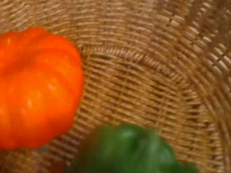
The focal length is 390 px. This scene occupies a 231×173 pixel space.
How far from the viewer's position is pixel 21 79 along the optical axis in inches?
8.35

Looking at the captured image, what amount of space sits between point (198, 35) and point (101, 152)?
116mm

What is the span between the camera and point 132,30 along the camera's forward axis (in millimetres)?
288

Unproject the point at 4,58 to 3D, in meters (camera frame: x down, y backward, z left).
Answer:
(-0.017, -0.227, 0.065)

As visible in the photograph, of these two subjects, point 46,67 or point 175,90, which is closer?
point 46,67

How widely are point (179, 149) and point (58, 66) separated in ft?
0.35

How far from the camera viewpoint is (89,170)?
20.5cm

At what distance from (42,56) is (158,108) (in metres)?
0.10

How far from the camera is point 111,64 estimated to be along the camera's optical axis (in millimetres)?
290

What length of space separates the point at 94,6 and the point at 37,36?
2.29 inches

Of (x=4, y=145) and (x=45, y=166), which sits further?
(x=45, y=166)

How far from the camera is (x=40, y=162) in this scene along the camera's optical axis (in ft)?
0.87

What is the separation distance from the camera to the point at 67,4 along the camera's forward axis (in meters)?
0.28

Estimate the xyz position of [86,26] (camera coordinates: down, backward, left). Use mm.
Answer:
(-44, -287, 21)

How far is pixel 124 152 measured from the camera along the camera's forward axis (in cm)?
20.1

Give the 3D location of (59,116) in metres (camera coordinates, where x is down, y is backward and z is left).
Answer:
(0.017, -0.221, 0.032)

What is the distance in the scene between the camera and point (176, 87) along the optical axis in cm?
28.6

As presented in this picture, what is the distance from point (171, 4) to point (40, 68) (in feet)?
0.34

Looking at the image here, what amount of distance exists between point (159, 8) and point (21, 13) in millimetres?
94

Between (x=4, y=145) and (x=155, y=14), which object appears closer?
(x=4, y=145)

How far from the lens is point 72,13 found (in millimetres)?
280
